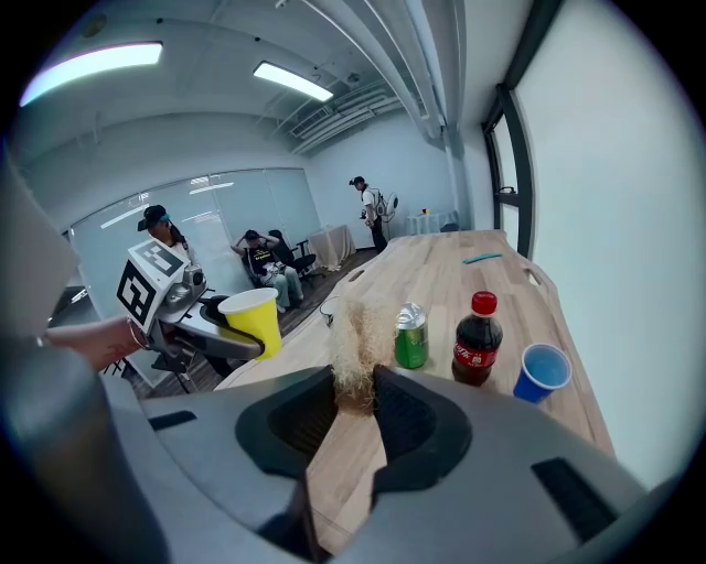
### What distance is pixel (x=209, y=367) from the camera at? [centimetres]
149.6

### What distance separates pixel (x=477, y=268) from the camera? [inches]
20.8

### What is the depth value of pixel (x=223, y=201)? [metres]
2.129

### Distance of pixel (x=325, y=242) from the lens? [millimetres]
3271

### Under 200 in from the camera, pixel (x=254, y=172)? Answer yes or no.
Yes

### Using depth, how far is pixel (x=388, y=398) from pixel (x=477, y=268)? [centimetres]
62.7

